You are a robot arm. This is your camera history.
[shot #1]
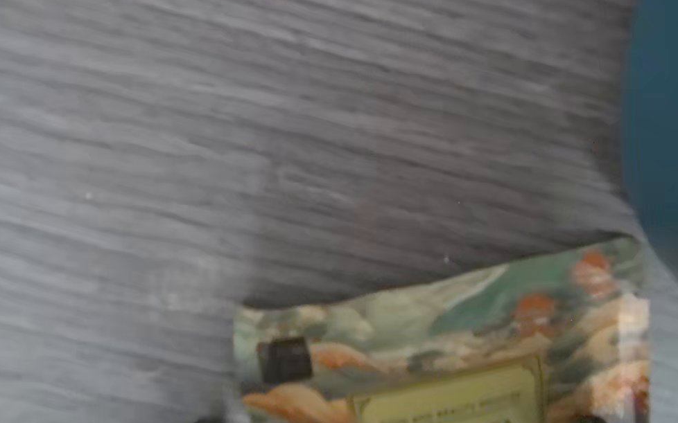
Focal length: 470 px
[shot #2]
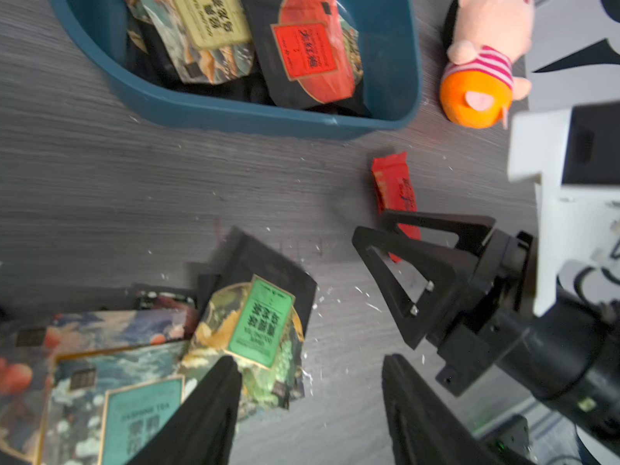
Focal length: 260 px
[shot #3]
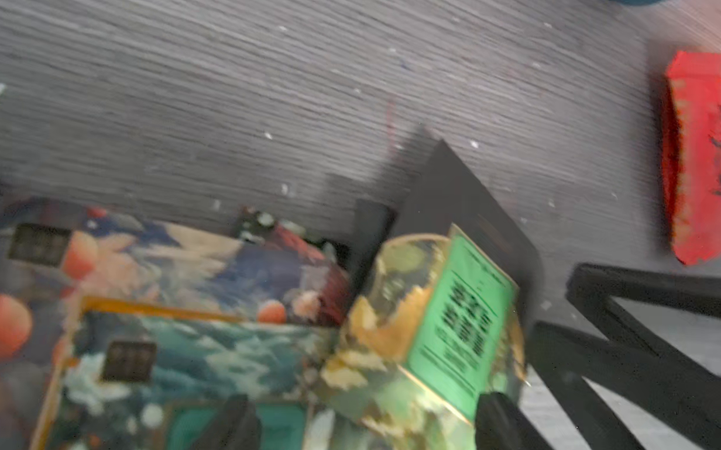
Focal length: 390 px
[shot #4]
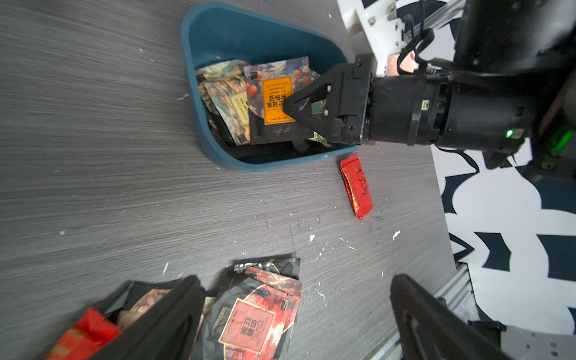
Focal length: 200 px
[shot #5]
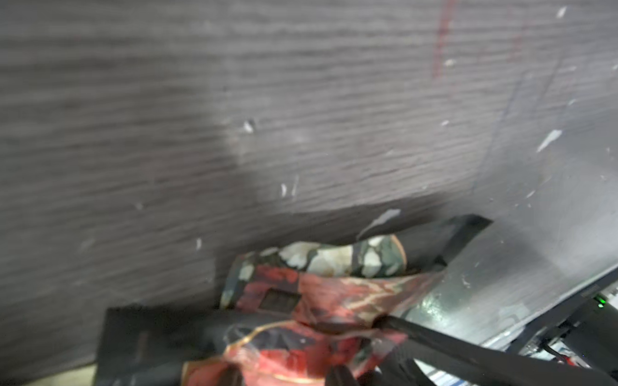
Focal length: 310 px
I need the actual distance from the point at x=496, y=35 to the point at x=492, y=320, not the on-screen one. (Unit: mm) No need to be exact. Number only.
222

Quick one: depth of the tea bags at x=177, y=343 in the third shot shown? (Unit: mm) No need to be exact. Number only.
93

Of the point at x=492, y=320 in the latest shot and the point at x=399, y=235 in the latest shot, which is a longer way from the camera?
point at x=492, y=320 in the latest shot

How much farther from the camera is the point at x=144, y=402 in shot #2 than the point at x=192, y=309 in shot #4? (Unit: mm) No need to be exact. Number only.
51

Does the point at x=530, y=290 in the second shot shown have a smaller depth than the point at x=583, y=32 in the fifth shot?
No

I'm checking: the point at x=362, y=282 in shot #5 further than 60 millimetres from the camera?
Yes

